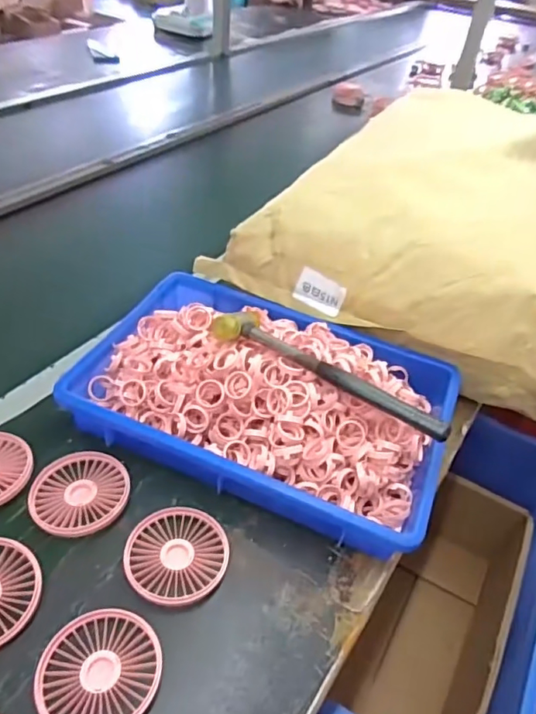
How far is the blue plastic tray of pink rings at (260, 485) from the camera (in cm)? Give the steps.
Endpoints: (59, 379), (430, 511)
Real size: about 41.0 cm
Apparent size = sqrt((430 - 59)^2 + (511 - 379)^2) = 394 px
Focal length: about 510 px
Distance from the camera = focal length * real size / apparent size = 510 * 41.0 / 394 = 53.1 cm
